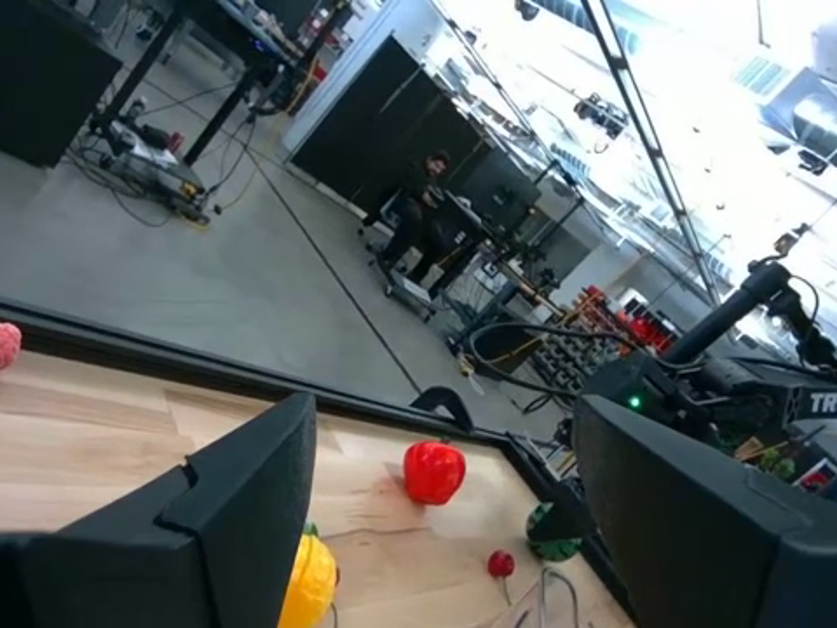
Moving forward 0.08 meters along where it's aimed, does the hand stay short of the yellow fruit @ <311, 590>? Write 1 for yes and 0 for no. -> 1
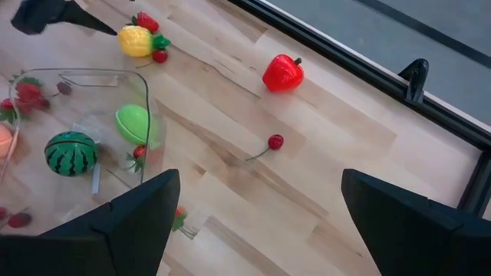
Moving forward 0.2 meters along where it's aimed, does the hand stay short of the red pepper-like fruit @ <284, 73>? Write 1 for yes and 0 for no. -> 1
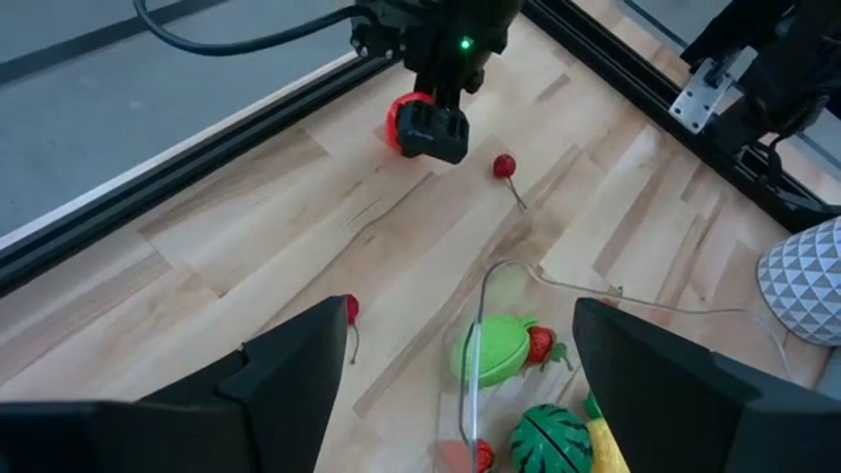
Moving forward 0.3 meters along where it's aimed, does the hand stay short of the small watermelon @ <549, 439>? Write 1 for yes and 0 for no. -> 0
